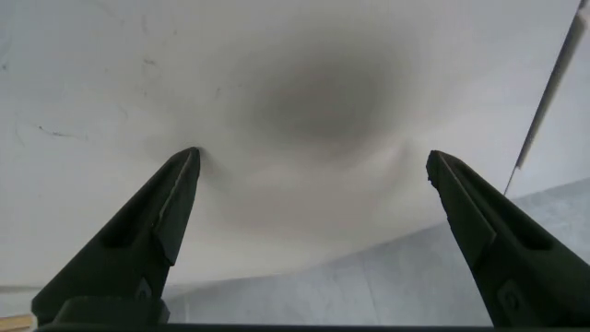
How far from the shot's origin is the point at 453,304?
53.5 centimetres

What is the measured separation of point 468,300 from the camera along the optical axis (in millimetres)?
524
